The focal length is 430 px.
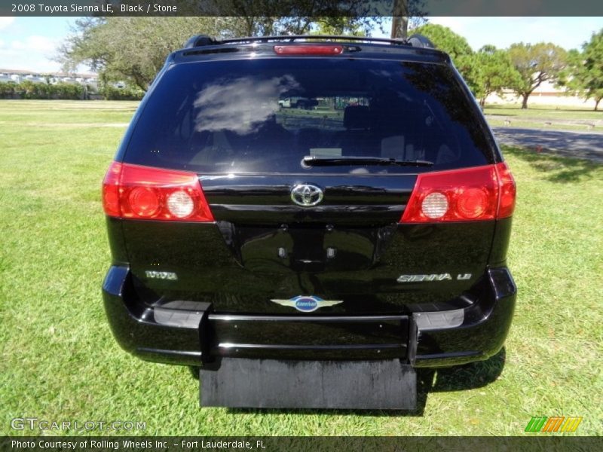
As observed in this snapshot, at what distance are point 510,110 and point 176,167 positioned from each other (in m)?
53.0

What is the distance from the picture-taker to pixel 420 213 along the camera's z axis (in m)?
1.76

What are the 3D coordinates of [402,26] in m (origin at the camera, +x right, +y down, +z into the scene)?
(2.46, -4.85, 10.40)

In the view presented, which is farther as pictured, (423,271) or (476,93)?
(476,93)

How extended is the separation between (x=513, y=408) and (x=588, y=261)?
267 centimetres

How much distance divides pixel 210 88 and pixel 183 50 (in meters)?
0.35

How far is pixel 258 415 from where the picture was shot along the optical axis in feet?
7.52

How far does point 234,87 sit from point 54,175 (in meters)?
8.31

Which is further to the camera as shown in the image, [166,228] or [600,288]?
[600,288]

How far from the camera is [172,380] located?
2580mm

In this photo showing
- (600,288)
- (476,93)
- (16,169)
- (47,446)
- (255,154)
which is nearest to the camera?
(255,154)

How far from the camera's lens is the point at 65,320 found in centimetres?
318

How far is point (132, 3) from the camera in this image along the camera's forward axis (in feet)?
77.3

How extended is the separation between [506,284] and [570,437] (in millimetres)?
968

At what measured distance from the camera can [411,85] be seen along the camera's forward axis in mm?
1958

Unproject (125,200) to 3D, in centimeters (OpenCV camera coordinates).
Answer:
(-75, -11, 183)

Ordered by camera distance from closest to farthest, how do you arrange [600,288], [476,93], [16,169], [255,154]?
[255,154] < [600,288] < [16,169] < [476,93]

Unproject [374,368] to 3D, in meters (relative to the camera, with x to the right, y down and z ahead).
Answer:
(0.36, 0.70, 2.09)

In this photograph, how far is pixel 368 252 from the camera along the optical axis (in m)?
1.80

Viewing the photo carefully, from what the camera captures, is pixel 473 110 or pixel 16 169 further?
pixel 16 169

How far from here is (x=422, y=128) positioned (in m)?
1.89

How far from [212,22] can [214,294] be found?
846 inches

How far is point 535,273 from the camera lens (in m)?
4.01
